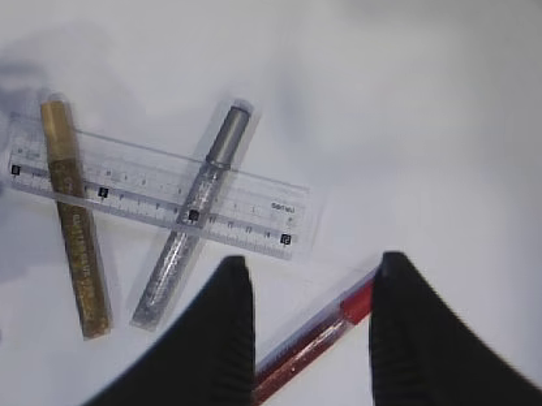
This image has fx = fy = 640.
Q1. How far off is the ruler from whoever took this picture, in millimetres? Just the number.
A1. 347

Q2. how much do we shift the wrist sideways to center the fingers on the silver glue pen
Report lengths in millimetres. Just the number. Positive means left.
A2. 70

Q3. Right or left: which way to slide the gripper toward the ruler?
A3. left

